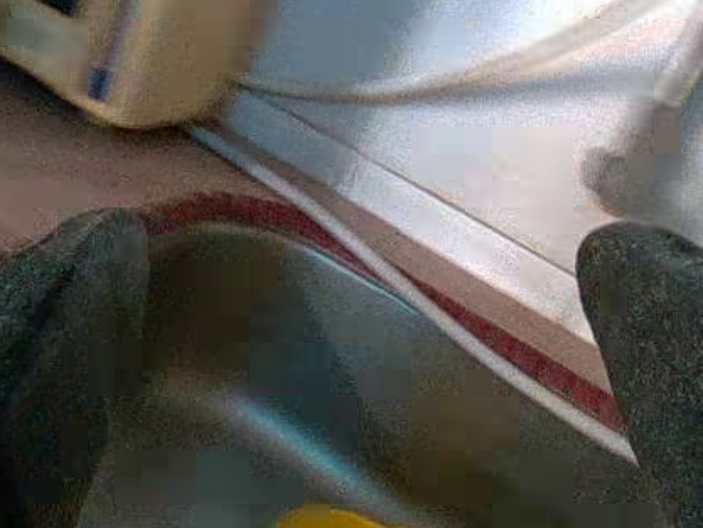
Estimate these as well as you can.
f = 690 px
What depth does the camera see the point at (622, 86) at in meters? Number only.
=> 0.43
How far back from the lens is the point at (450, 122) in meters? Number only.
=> 0.47
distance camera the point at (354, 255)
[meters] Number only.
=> 0.43
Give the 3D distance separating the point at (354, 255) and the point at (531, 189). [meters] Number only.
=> 0.13
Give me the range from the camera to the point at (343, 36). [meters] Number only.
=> 0.48
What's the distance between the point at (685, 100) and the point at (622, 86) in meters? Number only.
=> 0.04
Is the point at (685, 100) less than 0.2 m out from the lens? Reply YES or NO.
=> NO
